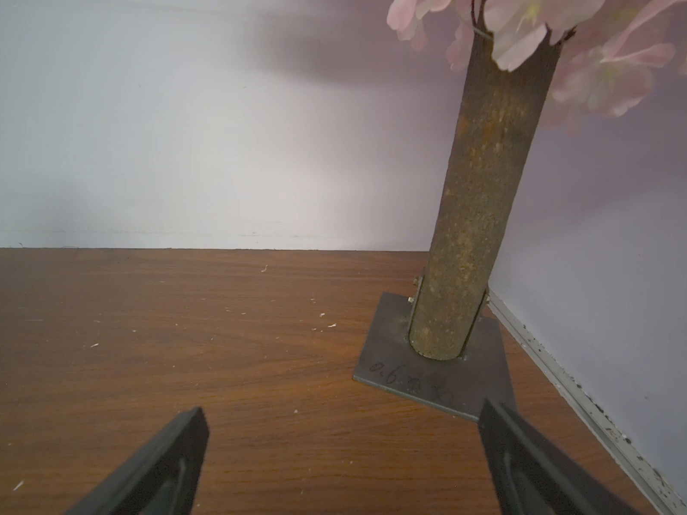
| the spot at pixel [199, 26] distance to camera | 35 centimeters |
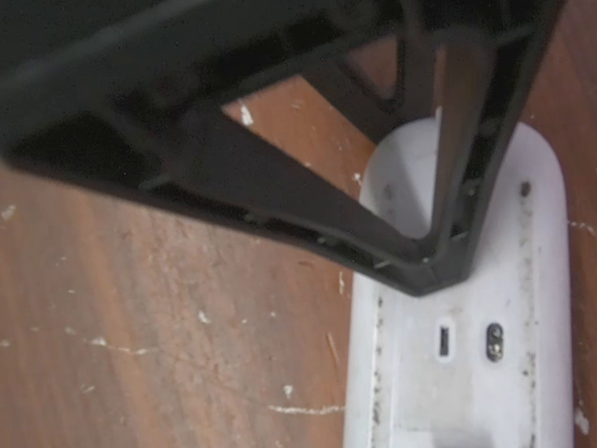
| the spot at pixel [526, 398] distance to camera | 9 centimeters |
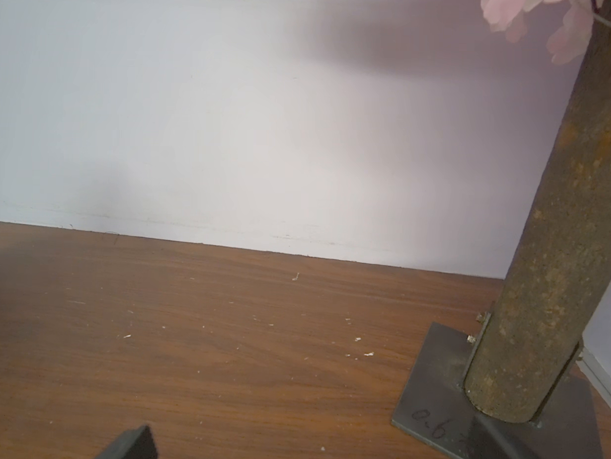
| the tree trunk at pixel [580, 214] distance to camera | 20 centimeters |
